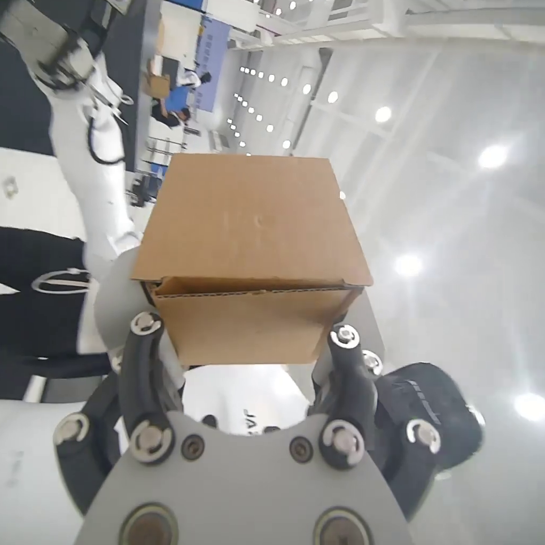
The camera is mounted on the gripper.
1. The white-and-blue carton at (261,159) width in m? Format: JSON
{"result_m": null}
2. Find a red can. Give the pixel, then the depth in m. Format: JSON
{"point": null, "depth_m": null}
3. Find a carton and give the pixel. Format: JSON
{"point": [250, 251]}
